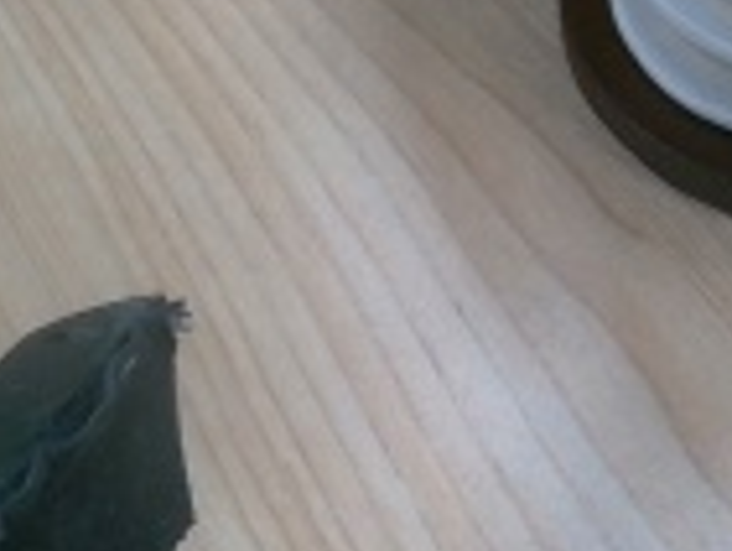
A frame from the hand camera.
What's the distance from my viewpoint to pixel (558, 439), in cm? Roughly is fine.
18
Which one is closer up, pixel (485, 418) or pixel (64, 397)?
pixel (64, 397)
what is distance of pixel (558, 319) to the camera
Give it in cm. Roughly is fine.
19
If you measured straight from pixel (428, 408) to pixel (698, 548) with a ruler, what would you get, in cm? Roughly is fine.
5
